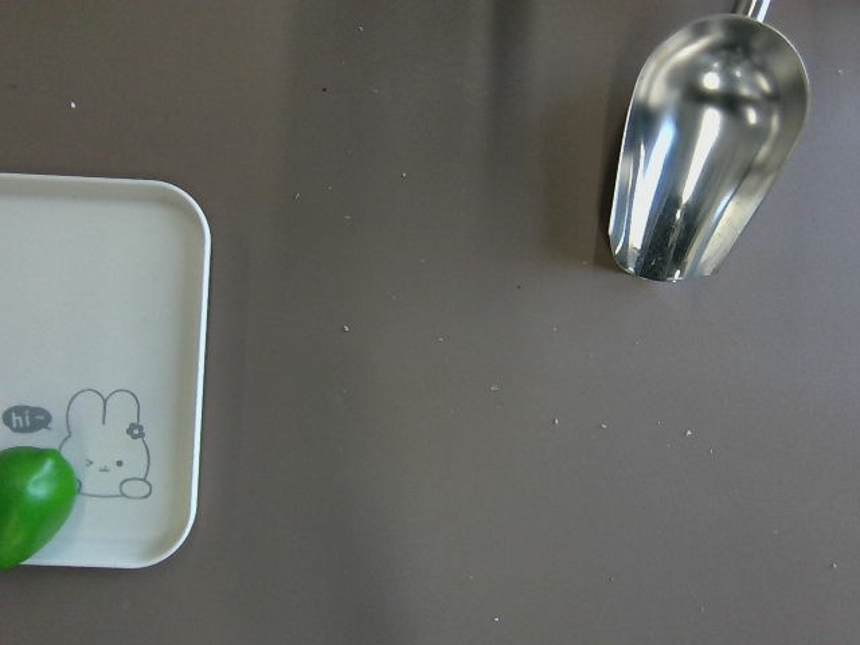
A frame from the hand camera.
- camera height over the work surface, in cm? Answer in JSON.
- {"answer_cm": 37.5}
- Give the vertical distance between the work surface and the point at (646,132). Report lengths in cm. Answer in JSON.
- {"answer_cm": 2.7}
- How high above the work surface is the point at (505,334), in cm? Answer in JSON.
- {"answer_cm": 0.0}
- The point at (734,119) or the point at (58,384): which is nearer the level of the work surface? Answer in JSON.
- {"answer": "point at (58,384)"}
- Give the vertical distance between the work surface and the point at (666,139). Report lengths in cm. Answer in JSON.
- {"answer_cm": 2.4}
